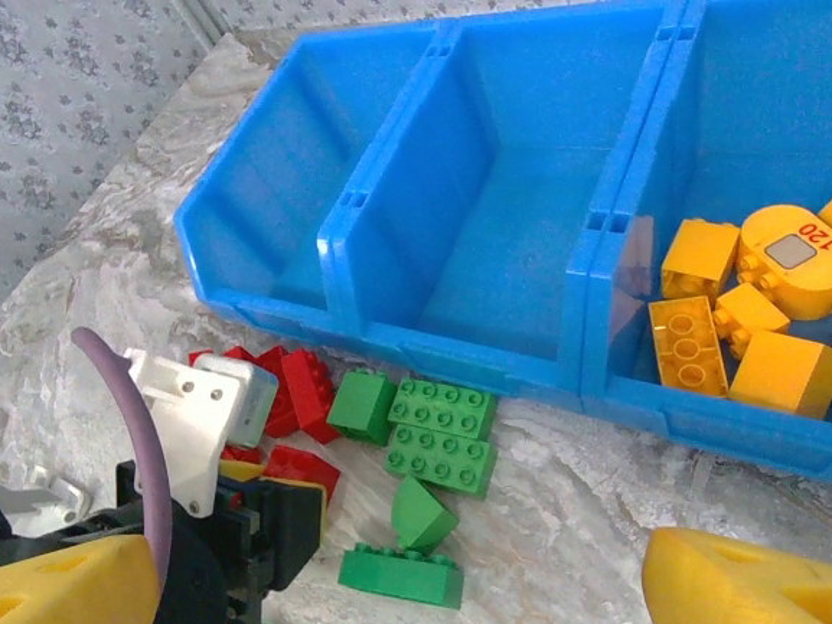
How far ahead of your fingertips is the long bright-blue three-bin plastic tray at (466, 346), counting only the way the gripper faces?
Estimated 9.1 inches.

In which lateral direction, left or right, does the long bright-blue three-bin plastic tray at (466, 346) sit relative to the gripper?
Right!

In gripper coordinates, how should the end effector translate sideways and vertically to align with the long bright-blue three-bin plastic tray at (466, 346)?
It's 1.7 inches right and 2.7 inches down in the gripper's frame.

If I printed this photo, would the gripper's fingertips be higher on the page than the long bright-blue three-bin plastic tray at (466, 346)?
No.

